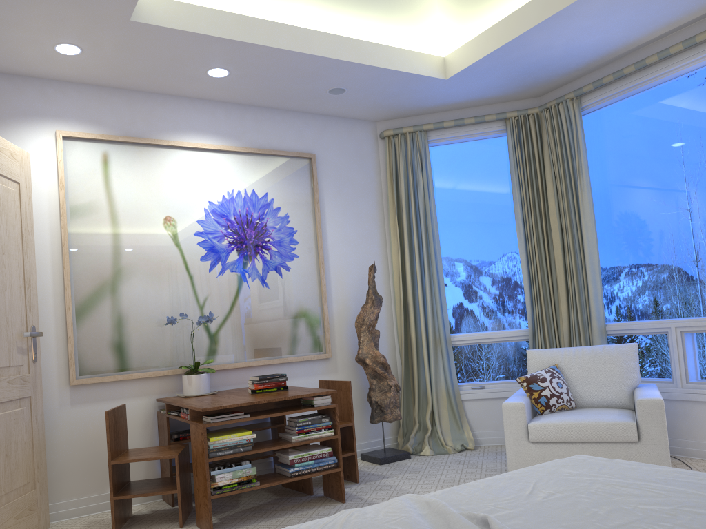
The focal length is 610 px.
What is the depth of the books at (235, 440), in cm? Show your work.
Edges: (208, 447), (256, 435)
Actual size ≈ 25.1 cm
Size in pixels = sqrt((256 - 208)^2 + (447 - 435)^2) = 49 px
Depth = focal length * actual size / size in pixels = 610 * 25.1 / 49 = 312.5 cm
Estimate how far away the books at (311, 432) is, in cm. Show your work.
Edges: (284, 430), (332, 429)
Actual size ≈ 25.7 cm
Size in pixels = sqrt((332 - 284)^2 + (430 - 429)^2) = 48 px
Depth = focal length * actual size / size in pixels = 610 * 25.7 / 48 = 326.6 cm
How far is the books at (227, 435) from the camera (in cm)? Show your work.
Edges: (207, 437), (251, 430)
Actual size ≈ 22.7 cm
Size in pixels = sqrt((251 - 207)^2 + (437 - 430)^2) = 45 px
Depth = focal length * actual size / size in pixels = 610 * 22.7 / 45 = 307.7 cm
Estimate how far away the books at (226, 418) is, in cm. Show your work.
Edges: (202, 420), (249, 415)
Actual size ≈ 23.7 cm
Size in pixels = sqrt((249 - 202)^2 + (420 - 415)^2) = 47 px
Depth = focal length * actual size / size in pixels = 610 * 23.7 / 47 = 307.6 cm
